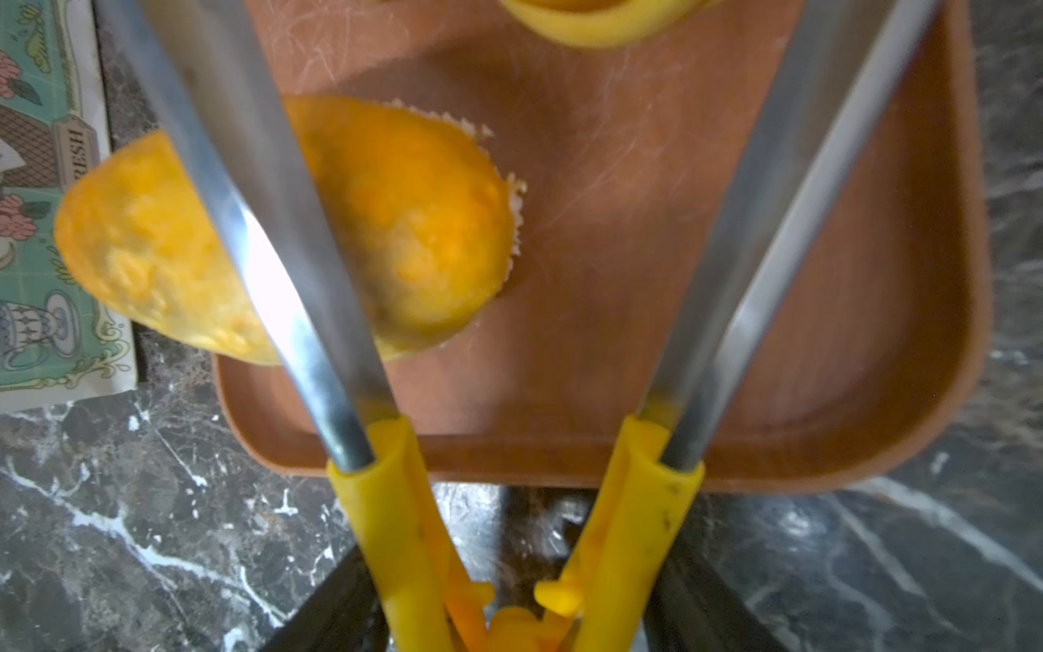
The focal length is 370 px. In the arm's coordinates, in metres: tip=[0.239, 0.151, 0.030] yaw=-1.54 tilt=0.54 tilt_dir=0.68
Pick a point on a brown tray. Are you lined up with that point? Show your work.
Brown tray: pixel (621, 130)
Going straight down, the gripper lands at: (545, 493)
Offset right in the image ≈ 0.022 m
Offset up in the image ≈ 0.098 m
Image right, in the arm's axes = (cos(yaw), sin(yaw)) = (cos(-1.54), sin(-1.54)) = (0.031, -1.000)
Image up, in the arm's axes = (-sin(yaw), cos(yaw)) = (1.000, 0.031)
Move = offset right × image right + offset up × image up = 0.022 × (0.031, -1.000) + 0.098 × (1.000, 0.031) = (0.099, -0.019) m
New position = tip + move = (0.239, 0.151) + (0.099, -0.019) = (0.338, 0.132) m
Length of the move = √(0.099² + (-0.019)²) = 0.101 m
Lined up (within 0.02 m)? 0.101 ≥ 0.02, so no
